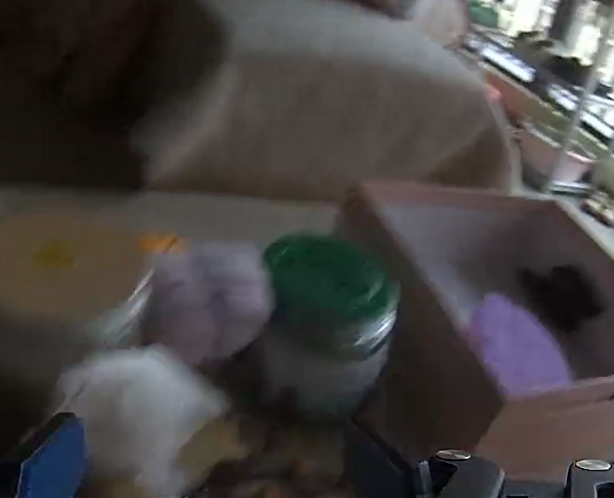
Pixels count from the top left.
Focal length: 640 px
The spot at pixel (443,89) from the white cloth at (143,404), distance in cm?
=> 38.1 centimeters
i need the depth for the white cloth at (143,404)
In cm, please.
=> 22.1 centimeters
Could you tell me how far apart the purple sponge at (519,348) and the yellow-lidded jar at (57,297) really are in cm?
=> 27.3 centimeters
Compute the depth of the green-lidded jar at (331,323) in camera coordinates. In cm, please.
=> 27.4 centimeters
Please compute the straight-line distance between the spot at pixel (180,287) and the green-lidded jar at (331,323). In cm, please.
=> 6.8 centimeters
